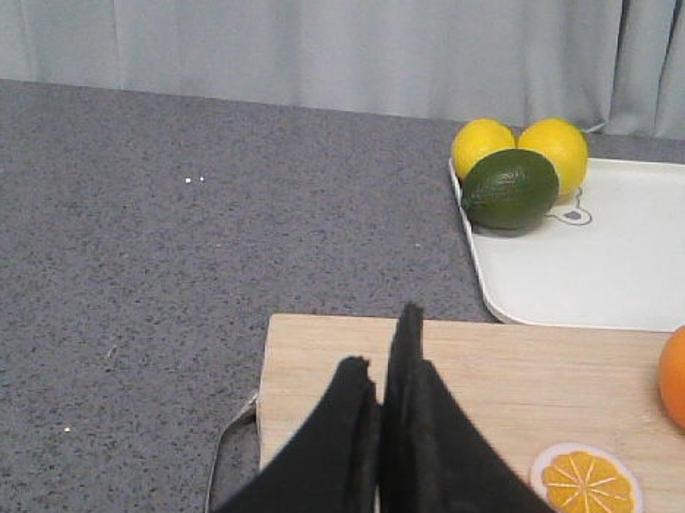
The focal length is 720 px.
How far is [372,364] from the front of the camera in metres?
0.432

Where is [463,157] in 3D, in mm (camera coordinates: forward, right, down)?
(631, 107, -89)

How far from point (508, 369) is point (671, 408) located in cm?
9.5

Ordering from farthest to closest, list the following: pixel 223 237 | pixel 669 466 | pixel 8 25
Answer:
pixel 8 25 → pixel 223 237 → pixel 669 466

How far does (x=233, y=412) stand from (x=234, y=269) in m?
0.139

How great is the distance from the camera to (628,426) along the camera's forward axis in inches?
16.07

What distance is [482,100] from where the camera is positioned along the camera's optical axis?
778 millimetres

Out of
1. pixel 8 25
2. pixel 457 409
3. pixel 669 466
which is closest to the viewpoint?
pixel 457 409

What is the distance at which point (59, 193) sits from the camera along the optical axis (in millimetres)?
597

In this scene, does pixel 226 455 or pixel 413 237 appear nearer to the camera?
pixel 226 455

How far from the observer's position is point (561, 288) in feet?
1.747

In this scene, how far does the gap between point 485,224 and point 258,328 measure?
21.7 centimetres

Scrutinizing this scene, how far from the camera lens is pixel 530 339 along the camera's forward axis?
462 millimetres

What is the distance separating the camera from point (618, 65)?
2.448 feet

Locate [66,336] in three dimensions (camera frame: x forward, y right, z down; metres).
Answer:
(0.461, -0.170, 0.050)

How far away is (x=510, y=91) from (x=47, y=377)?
1.808 feet

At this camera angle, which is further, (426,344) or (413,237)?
(413,237)

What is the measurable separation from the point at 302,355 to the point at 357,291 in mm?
94

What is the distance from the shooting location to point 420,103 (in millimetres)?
779

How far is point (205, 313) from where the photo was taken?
486 millimetres

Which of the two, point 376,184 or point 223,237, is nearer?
point 223,237

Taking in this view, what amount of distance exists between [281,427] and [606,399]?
0.638 ft

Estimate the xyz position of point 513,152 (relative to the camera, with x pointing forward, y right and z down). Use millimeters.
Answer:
(578, 139, -85)
